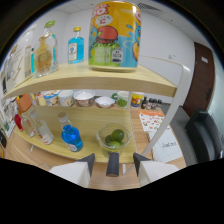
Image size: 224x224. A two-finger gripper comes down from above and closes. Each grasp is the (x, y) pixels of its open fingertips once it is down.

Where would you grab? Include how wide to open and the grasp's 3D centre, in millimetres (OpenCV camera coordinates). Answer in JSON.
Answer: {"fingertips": [[55, 135], [75, 118]], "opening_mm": 55, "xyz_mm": [-86, 26, 146]}

